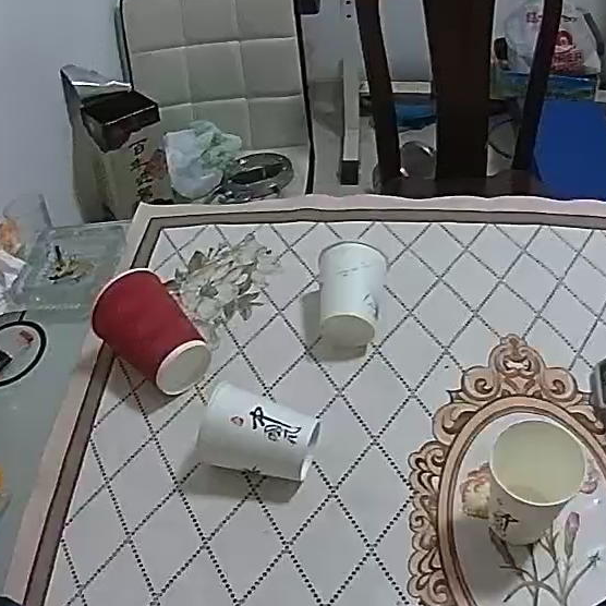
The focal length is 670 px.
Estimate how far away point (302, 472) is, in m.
0.543
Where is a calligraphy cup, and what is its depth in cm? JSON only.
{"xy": [247, 429], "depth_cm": 53.7}
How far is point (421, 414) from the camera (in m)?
0.603
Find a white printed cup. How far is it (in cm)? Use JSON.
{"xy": [351, 267], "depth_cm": 64.0}
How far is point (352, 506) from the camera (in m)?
0.553
